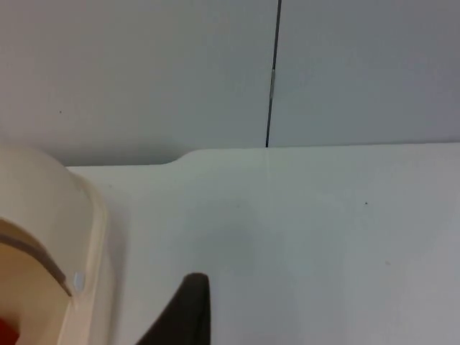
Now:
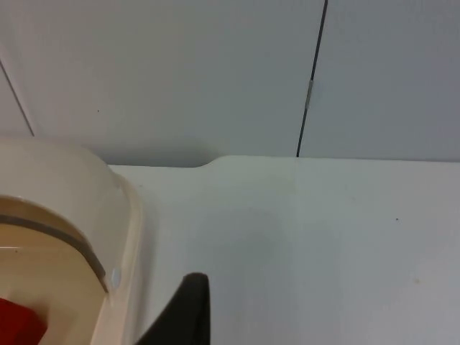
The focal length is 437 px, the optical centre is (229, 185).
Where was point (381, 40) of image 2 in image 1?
[338, 26]
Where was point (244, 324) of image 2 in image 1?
[218, 317]
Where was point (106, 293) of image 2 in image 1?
[70, 297]
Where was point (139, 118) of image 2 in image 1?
[104, 118]
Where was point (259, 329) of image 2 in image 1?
[233, 321]
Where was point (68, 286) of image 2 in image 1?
[39, 292]
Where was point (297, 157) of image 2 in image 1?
[267, 147]
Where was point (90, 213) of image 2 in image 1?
[45, 218]
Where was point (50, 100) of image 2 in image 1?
[11, 105]
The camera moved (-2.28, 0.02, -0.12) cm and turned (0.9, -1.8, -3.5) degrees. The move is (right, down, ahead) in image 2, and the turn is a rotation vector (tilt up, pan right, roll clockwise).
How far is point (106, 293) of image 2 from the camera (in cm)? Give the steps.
Match in image 1: (70, 297)
Lens distortion: small
With the camera's turn undone = (70, 297) rotated by (-0.9, 1.8, 3.5) degrees = (78, 294)
Shift in x = 78 - 106 = -28 px
Pixels from centre = 78 - 229 = -151 px
Depth = (focal length * move right - pixels from centre * move ahead) / shift = (437 * (-2.28) - (-151) * (-0.12)) / (-28) = (-996.36 - 18.12) / (-28) = -1014.48 / (-28) = 36.2 cm
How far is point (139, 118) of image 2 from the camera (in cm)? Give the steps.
Match in image 1: (104, 118)
Lens distortion: small
With the camera's turn undone = (104, 118) rotated by (-0.9, 1.8, 3.5) degrees = (123, 119)
Shift in x = 123 - 139 = -16 px
Pixels from centre = 123 - 229 = -106 px
Depth = (focal length * move right - pixels from centre * move ahead) / shift = (437 * (-2.28) - (-106) * (-0.12)) / (-16) = (-996.36 - 12.72) / (-16) = -1009.08 / (-16) = 63.1 cm
